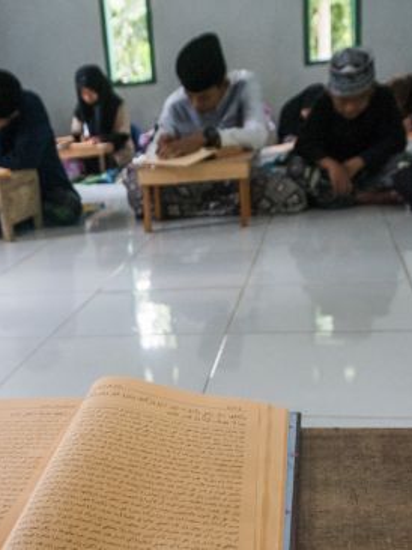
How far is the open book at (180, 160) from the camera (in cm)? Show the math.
Endpoints: (143, 164), (215, 151)
True span ≈ 34.5 cm
Apparent span = √((215 − 143)² + (164 − 151)²) = 73 px
Focal length ≈ 640 px
Distance = focal length × true span / apparent span = 640 × 34.5 / 73 = 302.5 cm
